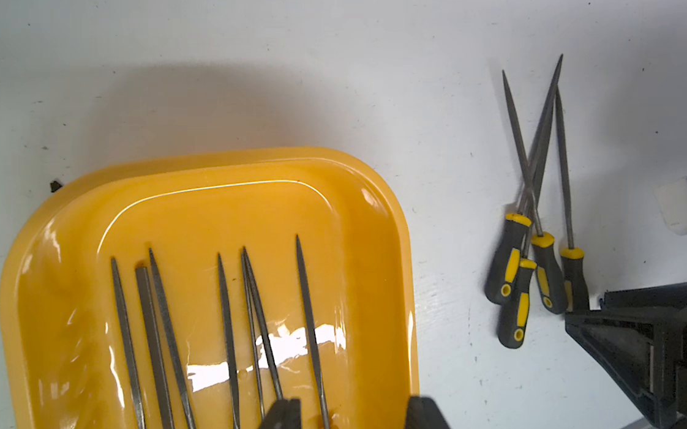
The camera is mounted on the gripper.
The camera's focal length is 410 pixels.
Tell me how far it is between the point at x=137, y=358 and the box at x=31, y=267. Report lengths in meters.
0.09

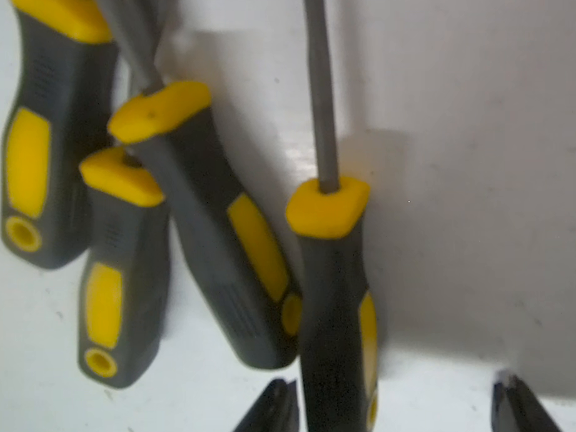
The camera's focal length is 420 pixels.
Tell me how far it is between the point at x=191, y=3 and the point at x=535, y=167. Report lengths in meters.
0.07

